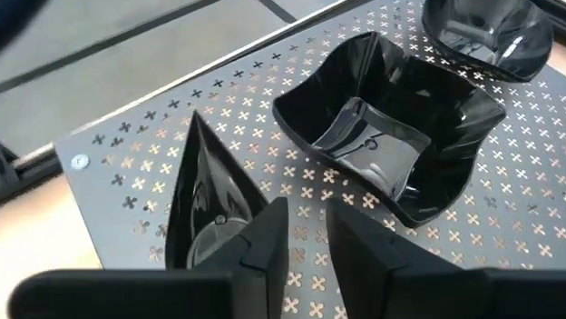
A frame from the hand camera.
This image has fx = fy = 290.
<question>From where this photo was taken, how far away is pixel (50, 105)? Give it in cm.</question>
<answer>Close to 131.8 cm.</answer>
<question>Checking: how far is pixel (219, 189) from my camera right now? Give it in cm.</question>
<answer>Its depth is about 12.9 cm.</answer>
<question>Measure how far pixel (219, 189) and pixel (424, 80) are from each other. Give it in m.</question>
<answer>0.123 m</answer>
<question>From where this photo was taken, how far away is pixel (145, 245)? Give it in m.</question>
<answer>It's about 0.138 m away.</answer>
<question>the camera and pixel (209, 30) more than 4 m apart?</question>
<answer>no</answer>
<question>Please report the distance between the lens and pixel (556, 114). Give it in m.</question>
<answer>Close to 0.194 m.</answer>
